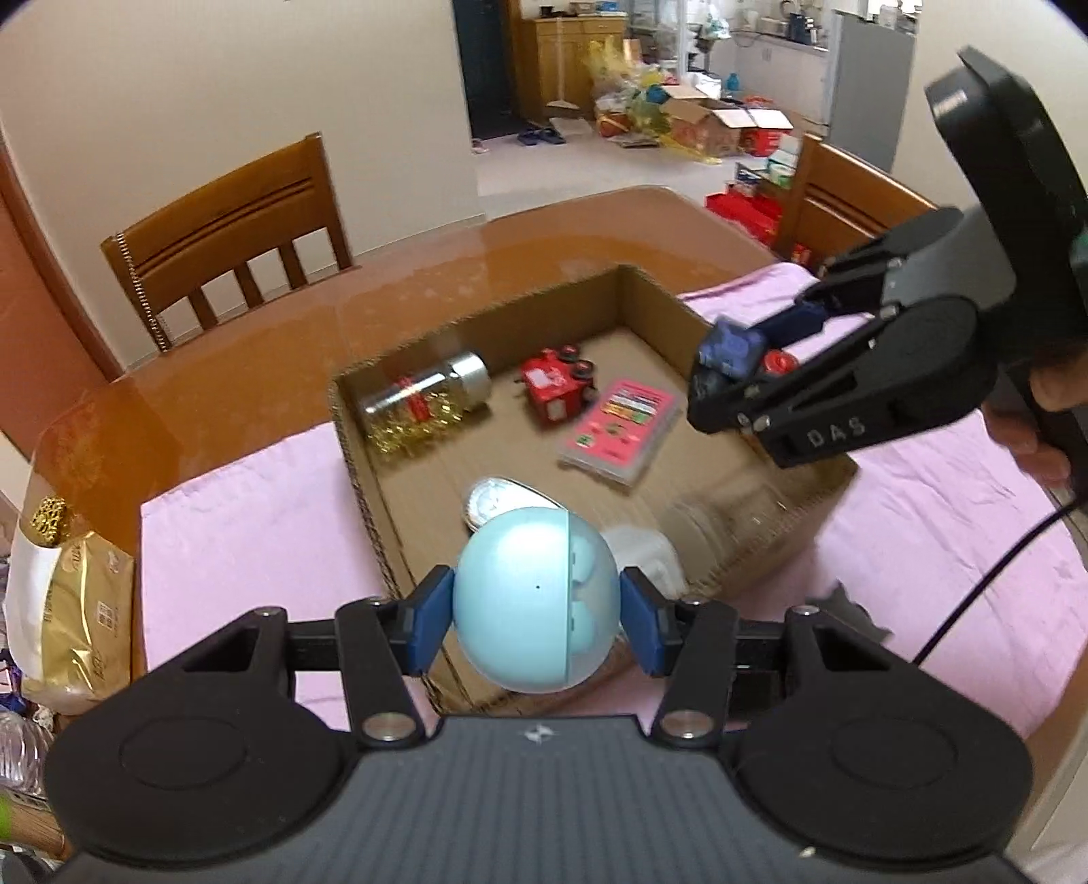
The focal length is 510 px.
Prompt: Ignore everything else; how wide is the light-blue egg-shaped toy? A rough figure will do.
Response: Close to 46 mm.

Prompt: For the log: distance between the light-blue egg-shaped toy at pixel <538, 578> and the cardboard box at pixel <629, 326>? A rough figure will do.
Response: 328 mm or so.

